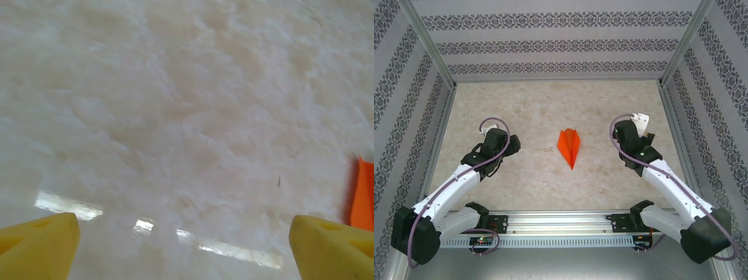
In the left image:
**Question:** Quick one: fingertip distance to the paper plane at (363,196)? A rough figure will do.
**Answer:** 29 centimeters

